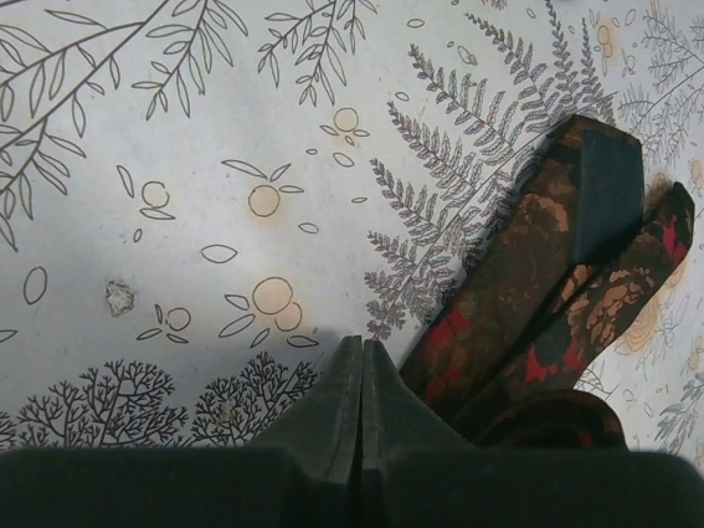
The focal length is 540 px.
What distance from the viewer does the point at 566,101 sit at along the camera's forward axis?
20.8 cm

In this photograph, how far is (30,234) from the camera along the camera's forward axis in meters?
0.107

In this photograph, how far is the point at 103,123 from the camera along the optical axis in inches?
4.47

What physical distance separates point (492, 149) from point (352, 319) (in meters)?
0.080

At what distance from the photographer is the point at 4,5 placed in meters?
0.103

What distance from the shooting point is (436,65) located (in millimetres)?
167

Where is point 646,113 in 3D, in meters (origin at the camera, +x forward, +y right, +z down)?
(0.245, 0.137, -0.070)

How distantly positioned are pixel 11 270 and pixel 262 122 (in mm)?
64

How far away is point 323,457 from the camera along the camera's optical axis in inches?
2.80

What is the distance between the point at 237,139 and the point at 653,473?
0.385 ft

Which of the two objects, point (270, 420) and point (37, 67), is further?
point (270, 420)

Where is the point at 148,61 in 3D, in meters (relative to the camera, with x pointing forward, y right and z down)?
(0.118, -0.044, -0.044)

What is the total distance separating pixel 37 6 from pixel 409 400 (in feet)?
0.340

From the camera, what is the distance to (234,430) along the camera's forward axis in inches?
5.26

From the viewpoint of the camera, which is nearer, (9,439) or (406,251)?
(9,439)

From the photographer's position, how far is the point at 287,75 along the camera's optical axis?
13.7 centimetres

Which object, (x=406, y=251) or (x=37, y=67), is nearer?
(x=37, y=67)

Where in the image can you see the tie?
(556,270)
